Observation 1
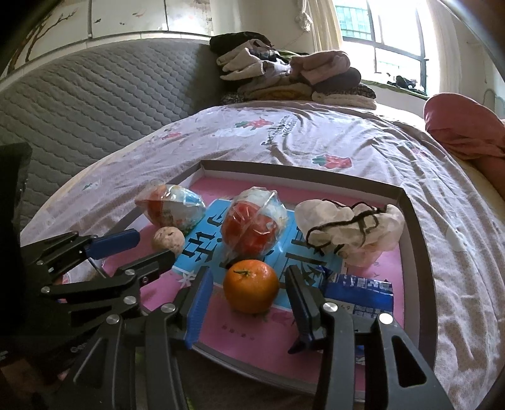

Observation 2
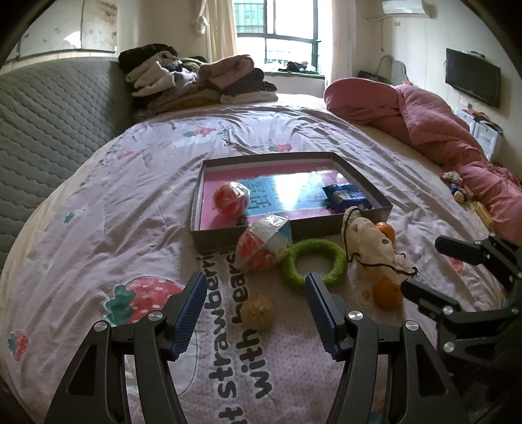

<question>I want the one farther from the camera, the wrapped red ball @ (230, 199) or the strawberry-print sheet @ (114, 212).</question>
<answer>the strawberry-print sheet</answer>
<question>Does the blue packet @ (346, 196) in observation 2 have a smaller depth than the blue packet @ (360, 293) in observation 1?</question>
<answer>no</answer>
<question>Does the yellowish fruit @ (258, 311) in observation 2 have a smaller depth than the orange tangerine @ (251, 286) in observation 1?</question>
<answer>no</answer>
